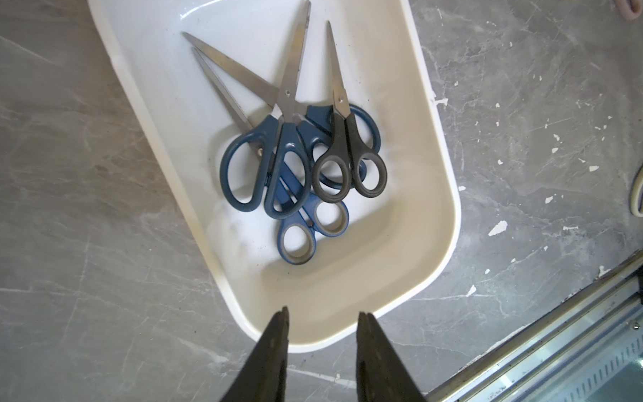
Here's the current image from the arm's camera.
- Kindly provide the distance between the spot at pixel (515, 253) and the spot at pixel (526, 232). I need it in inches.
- 1.0 inches
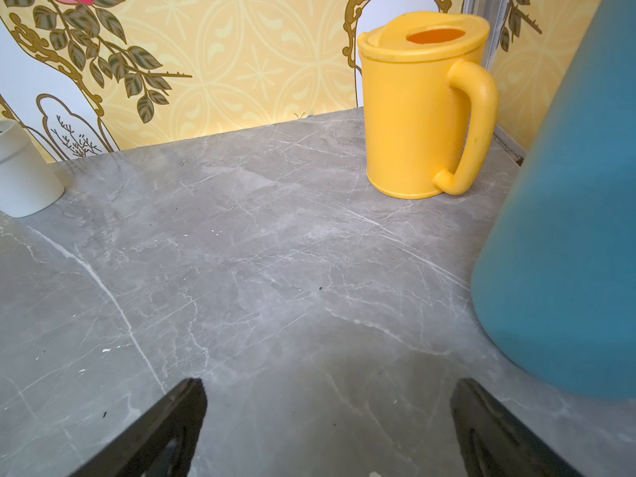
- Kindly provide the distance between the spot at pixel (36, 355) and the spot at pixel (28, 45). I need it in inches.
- 16.0 inches
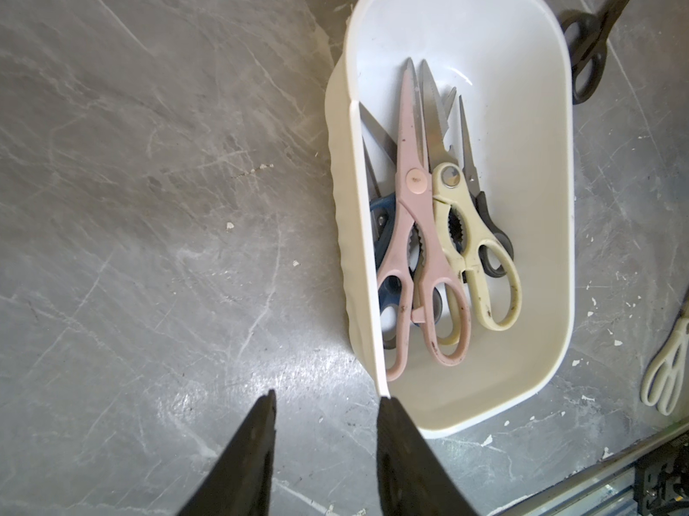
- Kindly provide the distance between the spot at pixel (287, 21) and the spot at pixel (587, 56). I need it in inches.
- 11.5 inches
